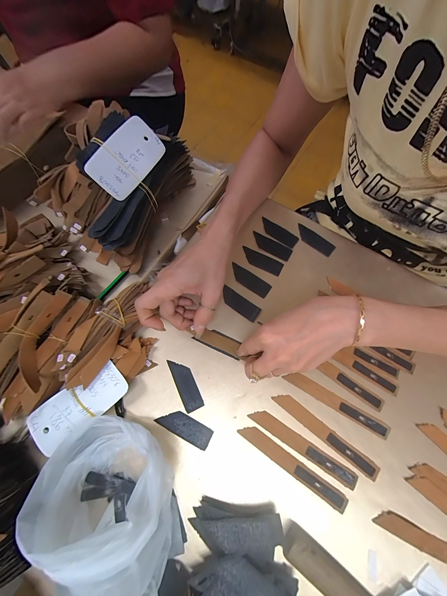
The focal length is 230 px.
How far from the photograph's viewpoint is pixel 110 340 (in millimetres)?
262

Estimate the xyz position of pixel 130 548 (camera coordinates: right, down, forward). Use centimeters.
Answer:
(-6.6, 17.9, 16.2)

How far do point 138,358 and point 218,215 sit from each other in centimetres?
19.8

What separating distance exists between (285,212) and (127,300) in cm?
27.4

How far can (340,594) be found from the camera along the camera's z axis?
7.98 inches

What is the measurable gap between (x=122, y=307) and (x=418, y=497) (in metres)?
0.387

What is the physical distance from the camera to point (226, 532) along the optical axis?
0.710 feet

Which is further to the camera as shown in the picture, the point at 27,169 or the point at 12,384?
the point at 27,169

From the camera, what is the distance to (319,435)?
25.9 cm

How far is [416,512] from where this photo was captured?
23.5 centimetres

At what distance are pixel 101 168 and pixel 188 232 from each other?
5.33 inches

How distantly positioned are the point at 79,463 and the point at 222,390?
0.162 meters

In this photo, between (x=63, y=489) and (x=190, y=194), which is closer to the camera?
(x=63, y=489)

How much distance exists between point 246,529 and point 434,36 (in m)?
0.408

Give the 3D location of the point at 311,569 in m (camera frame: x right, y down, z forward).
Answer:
(0.081, 0.250, 0.210)

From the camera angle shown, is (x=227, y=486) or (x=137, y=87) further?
(x=137, y=87)

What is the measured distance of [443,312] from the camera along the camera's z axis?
0.709 ft

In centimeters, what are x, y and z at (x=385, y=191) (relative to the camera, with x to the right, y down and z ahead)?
(15.6, -10.2, 21.7)

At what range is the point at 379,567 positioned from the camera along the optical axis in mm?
222

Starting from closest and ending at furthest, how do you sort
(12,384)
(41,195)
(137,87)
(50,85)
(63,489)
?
1. (63,489)
2. (12,384)
3. (41,195)
4. (50,85)
5. (137,87)

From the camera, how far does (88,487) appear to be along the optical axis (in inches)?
9.10

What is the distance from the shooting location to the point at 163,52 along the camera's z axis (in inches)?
19.71

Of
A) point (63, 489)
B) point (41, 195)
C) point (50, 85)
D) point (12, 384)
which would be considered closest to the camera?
point (63, 489)
